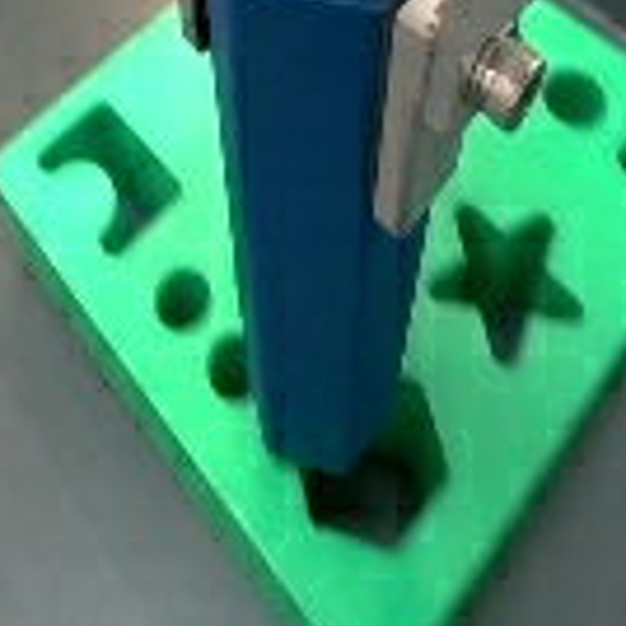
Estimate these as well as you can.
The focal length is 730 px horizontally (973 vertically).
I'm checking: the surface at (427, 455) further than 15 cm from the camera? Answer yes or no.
Yes.

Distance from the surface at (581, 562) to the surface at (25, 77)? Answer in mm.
Around 334 mm.

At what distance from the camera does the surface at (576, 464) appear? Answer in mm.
Around 300 mm.

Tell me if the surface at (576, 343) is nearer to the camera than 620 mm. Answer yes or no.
Yes.

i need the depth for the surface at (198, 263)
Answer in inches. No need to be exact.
Around 11 in.

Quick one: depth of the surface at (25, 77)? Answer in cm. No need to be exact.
Around 40 cm.

